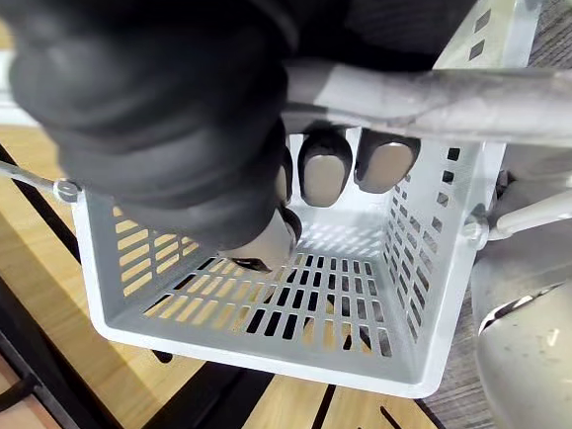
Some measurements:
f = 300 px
Operator: How far does the camera sit from the basket handle located at (440, 100)?
Robot: 0.065 meters
Operator: Depth of point (48, 264) from the viewer?
Robot: 0.380 meters
Operator: which one closer to camera, point (278, 163) or point (371, 252)?
Robot: Point (278, 163)
Operator: Is point (481, 129) or point (174, 265) the nearer one?
Robot: Point (481, 129)
Operator: What's the depth to point (484, 78)?
Robot: 0.065 meters
Operator: Distance from point (484, 78) to point (278, 163)?
Robot: 0.047 meters
Operator: How far are the basket handle located at (440, 100) and point (48, 264) from each other?
Robot: 0.477 meters
